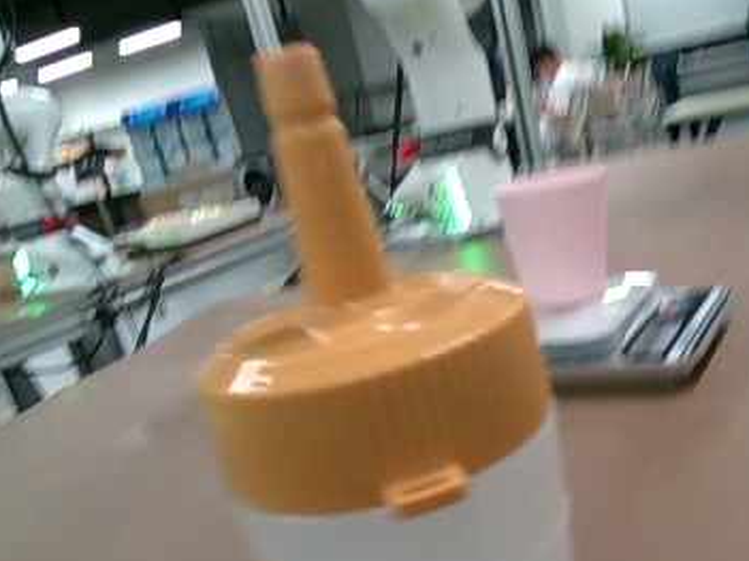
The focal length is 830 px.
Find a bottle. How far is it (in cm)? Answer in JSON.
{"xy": [383, 425], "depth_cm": 10.2}
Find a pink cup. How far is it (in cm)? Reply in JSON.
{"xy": [553, 212], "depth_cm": 53.4}
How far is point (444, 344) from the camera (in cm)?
10.3
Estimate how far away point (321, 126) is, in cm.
11.9
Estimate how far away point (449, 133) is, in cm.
116.9
